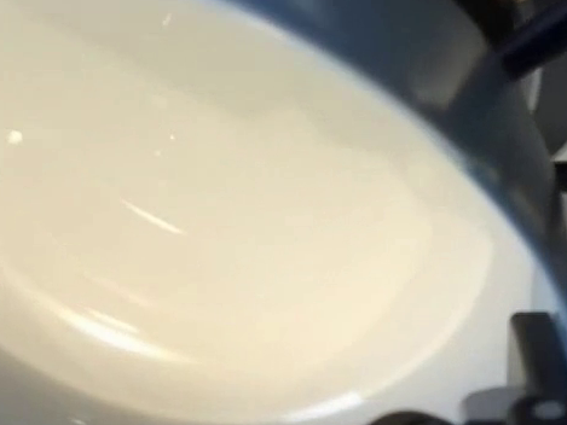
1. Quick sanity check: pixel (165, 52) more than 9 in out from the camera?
no
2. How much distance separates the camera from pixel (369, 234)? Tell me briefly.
I'd estimate 7.8 in.
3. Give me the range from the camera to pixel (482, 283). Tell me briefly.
I'd say 7.5 in.
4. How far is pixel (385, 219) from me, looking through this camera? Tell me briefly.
It's about 7.6 in away.
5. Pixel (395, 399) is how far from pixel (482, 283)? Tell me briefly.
Looks like 1.8 in.
